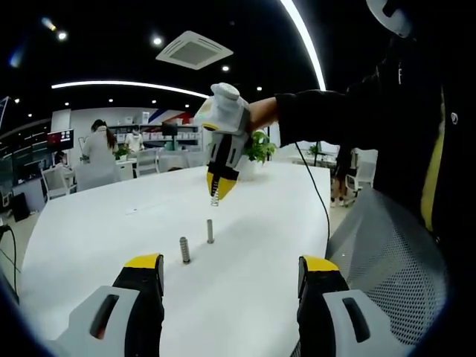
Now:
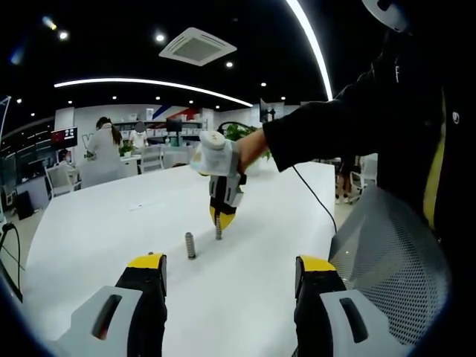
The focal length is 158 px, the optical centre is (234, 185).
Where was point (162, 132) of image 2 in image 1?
[158, 135]
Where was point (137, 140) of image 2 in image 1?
[134, 144]
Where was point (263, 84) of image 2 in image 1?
[259, 88]
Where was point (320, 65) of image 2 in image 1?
[316, 70]
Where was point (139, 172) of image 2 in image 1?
[134, 176]
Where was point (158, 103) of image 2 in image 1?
[154, 106]
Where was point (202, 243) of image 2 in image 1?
[196, 248]
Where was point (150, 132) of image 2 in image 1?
[146, 135]
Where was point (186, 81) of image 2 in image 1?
[182, 85]
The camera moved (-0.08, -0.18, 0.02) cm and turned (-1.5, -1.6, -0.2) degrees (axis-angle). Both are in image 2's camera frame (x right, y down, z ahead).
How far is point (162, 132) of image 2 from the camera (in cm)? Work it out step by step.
In image 1: (158, 135)
Lens distortion: too large to triangulate
Depth by eye ≈ 497.5 cm
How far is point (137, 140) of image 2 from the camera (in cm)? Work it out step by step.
In image 1: (134, 144)
Lens distortion: too large to triangulate
Depth by eye ≈ 361.5 cm
